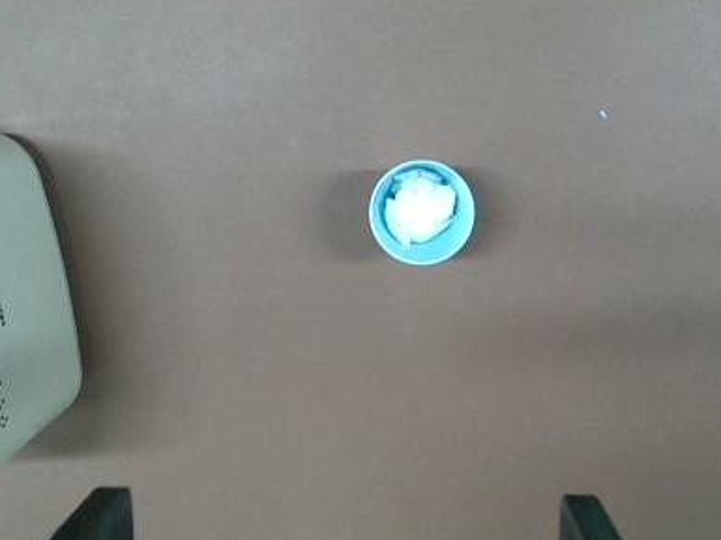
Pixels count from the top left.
To grasp the sky blue cup at (448, 242), the gripper must open about 81 millimeters.
From where the picture was taken, the sky blue cup at (448, 242) is about 567 millimeters away.
